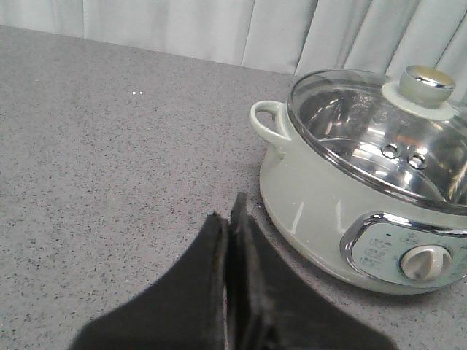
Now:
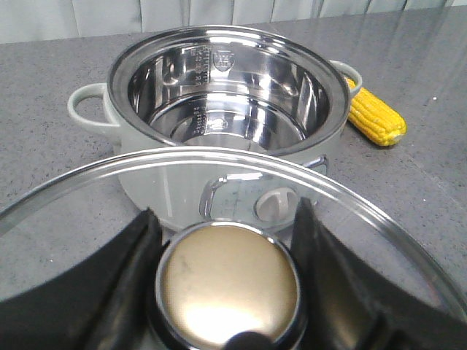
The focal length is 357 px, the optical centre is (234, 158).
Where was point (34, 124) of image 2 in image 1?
[194, 124]
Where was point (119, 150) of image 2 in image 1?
[278, 162]
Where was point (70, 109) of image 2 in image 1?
[252, 114]
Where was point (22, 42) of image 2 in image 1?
[196, 59]
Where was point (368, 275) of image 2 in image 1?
on the gripper
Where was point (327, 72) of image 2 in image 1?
out of view
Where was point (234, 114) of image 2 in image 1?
[379, 167]
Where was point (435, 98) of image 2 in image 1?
out of view
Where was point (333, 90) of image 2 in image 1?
out of view
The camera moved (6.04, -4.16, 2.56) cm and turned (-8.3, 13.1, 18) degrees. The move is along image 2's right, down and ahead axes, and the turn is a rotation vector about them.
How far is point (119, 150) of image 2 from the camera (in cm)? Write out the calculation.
Match in image 1: (278, 162)
Lens distortion: small
Without the rotation = (278, 162) rotated by (8.3, -13.1, -18) degrees = (188, 110)
Shift in x = 188 - 119 = 69 px
Pixels from centre = 188 - 234 = -46 px
Depth = (focal length * move right - pixels from centre * move ahead) / shift = (357 * 6.04 - (-46) * 2.56) / 69 = (2156.28 - (-117.76)) / 69 = 2274.04 / 69 = 33.0 cm
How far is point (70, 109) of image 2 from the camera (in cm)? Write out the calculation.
Match in image 1: (252, 114)
Lens distortion: small
Without the rotation = (252, 114) rotated by (8.3, -13.1, -18) degrees = (146, 69)
Shift in x = 146 - 70 = 76 px
Pixels from centre = 146 - 234 = -88 px
Depth = (focal length * move right - pixels from centre * move ahead) / shift = (357 * 6.04 - (-88) * 2.56) / 76 = (2156.28 - (-225.28)) / 76 = 2381.56 / 76 = 31.3 cm
